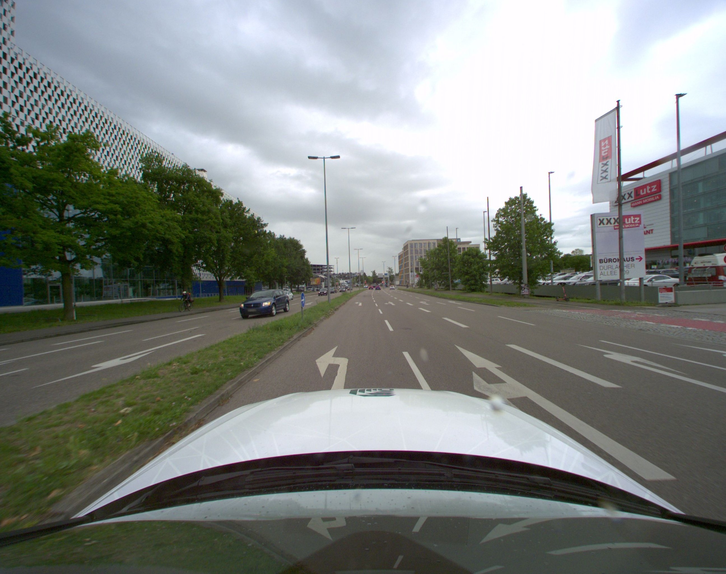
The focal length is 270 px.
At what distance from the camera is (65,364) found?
20.1ft

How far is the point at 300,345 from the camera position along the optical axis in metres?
7.04

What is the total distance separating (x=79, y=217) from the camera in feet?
65.2

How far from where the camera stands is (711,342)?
24.3 feet

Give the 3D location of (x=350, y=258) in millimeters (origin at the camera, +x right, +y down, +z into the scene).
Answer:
(-3255, -4846, 49929)

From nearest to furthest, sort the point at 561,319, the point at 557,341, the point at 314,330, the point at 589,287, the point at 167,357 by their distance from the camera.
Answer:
the point at 167,357, the point at 557,341, the point at 314,330, the point at 561,319, the point at 589,287

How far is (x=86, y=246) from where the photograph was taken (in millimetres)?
17799

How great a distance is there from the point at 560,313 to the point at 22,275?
48.6 m

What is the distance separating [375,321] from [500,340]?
5659 millimetres

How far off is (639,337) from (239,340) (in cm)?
1139

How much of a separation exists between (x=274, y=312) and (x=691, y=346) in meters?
15.8

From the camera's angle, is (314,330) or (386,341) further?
(314,330)

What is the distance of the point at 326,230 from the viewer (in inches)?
878

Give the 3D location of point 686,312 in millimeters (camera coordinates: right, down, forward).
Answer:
(13970, 1154, 11898)

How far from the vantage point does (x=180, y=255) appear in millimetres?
25473

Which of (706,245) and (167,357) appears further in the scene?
(706,245)

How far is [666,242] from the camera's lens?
6657 centimetres

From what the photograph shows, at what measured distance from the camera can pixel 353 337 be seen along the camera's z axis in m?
8.12

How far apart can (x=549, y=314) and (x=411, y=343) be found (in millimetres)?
10516

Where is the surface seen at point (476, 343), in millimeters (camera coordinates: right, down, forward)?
(2836, 1505, 7111)

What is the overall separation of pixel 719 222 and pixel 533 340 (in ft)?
280

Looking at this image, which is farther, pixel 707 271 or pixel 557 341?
pixel 707 271

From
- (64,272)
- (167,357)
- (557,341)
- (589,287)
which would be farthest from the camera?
(589,287)
